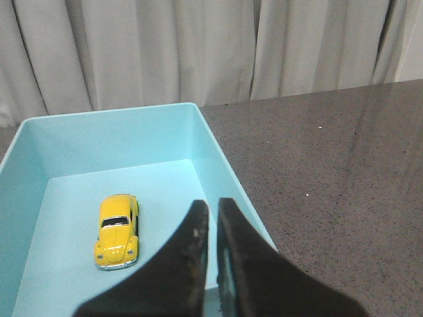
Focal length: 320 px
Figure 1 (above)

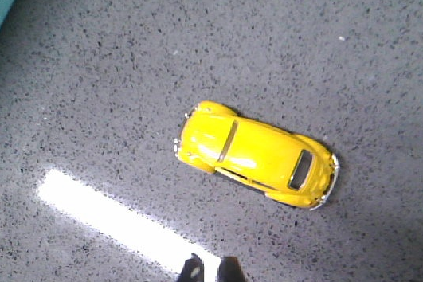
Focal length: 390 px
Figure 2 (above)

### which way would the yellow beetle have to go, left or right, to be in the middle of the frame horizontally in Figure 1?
right

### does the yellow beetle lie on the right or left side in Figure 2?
right

